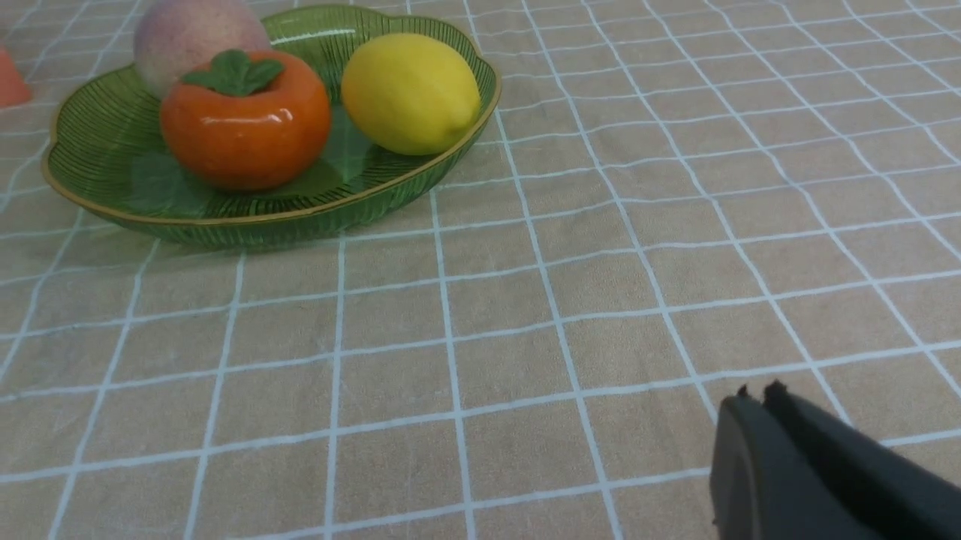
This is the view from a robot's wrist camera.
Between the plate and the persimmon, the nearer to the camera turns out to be the persimmon.
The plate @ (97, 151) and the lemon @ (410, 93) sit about 18.5 cm from each other.
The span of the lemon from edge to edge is 7.5 cm.
